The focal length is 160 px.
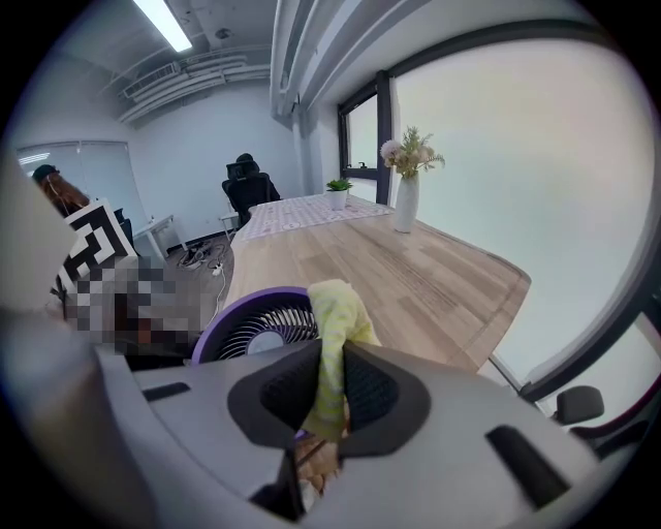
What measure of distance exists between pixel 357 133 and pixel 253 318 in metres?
2.122

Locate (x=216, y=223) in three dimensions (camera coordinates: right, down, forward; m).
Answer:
(-2.291, -0.782, 2.546)

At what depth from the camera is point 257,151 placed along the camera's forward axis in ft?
7.367

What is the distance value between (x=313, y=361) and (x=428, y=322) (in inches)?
8.18

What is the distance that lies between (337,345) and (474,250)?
1.756 feet

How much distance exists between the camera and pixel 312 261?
389 mm

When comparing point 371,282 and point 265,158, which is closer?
point 371,282

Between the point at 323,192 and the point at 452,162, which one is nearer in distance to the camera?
the point at 452,162

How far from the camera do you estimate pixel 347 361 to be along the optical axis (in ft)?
0.307

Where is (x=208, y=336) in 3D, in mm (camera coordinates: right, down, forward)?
(-126, 72, 122)

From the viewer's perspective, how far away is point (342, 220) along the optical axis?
64.6cm

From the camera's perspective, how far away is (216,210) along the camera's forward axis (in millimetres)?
2442

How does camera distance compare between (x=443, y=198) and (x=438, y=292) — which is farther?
(x=443, y=198)

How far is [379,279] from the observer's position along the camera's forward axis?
1.038 ft

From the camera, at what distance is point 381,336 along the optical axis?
20.8cm

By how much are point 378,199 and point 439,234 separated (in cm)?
99.8

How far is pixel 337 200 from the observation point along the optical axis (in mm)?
760
